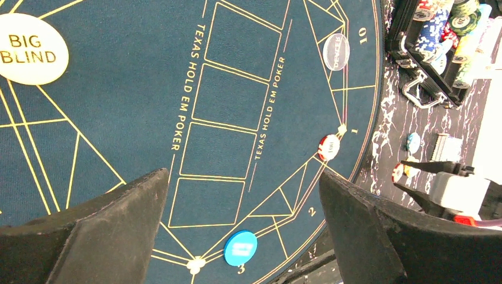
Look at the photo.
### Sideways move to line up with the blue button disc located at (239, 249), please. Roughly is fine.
7 mm left

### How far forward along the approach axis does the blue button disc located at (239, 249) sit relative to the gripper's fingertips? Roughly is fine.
28 mm

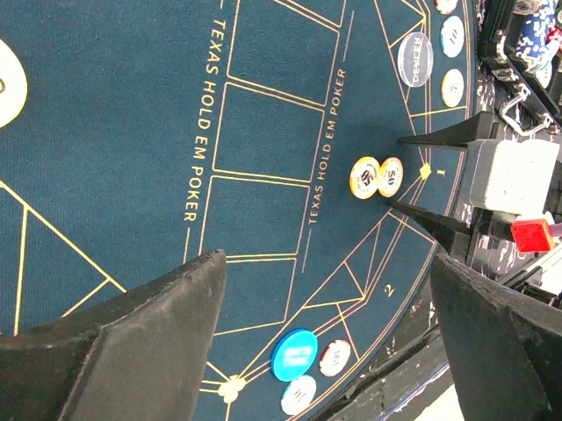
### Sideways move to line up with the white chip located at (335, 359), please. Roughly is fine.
5 mm right

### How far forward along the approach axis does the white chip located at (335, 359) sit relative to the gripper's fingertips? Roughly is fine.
54 mm

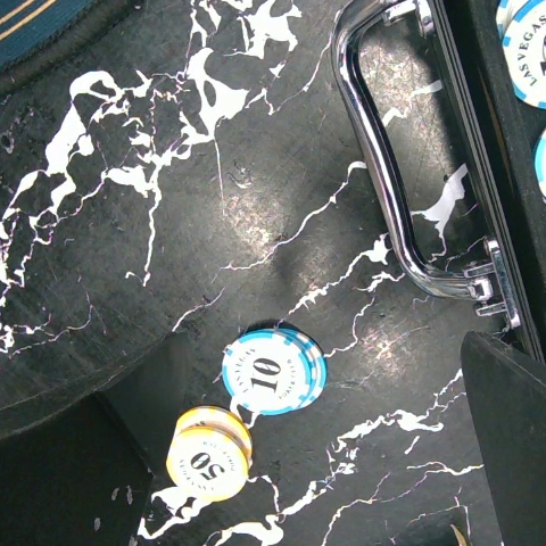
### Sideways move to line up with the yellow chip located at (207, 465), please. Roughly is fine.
57 mm left

